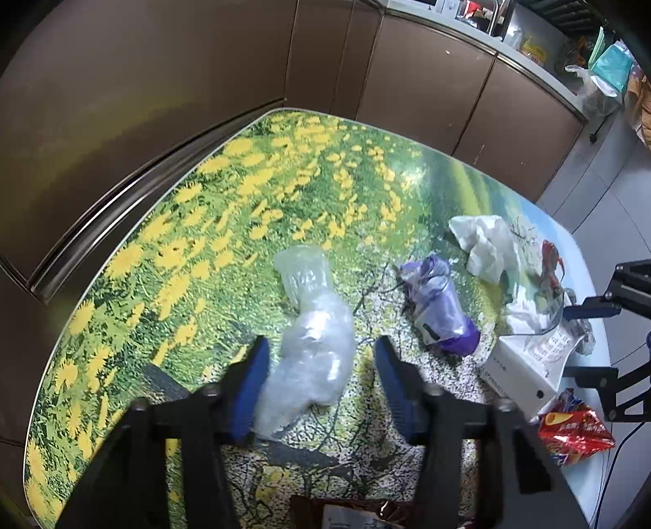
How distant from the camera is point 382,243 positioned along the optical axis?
192mm

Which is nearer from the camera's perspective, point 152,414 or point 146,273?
point 152,414

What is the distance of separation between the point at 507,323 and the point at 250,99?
49.3cm

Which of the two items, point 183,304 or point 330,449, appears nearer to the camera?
point 330,449

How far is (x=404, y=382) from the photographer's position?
0.271 ft

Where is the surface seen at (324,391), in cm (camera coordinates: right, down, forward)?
(0.0, 5.4, 9.8)

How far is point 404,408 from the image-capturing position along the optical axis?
0.240 ft

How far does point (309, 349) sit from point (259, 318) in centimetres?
5.0

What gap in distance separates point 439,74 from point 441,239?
0.917 metres

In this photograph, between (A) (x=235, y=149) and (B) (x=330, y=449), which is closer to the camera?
(B) (x=330, y=449)

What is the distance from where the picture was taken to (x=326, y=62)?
51.9 cm

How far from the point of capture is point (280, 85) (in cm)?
42.1

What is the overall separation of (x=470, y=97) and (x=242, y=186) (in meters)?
0.984

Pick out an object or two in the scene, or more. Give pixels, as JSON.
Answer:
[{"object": "crumpled clear plastic wrap", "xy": [312, 360]}]

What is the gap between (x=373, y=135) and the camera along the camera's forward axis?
1.029 ft

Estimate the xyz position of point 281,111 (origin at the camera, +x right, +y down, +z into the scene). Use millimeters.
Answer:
(-66, -233, 329)

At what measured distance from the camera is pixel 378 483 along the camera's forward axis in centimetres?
9.3

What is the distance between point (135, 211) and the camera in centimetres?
25.8
